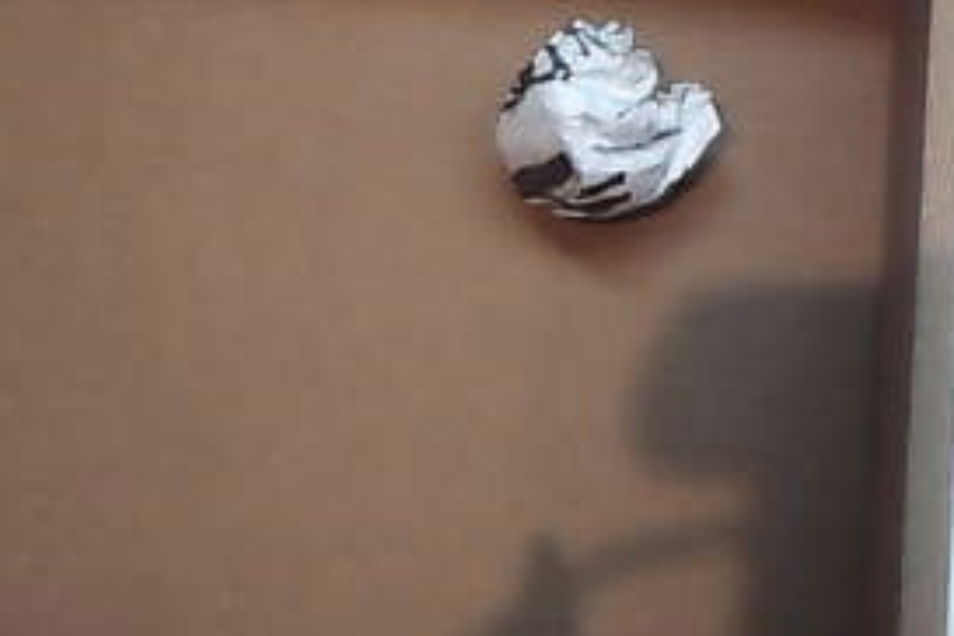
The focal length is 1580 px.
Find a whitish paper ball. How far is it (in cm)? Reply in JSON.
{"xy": [592, 145], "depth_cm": 22.9}
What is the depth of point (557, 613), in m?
0.23
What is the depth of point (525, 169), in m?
0.24
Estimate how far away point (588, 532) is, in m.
0.23
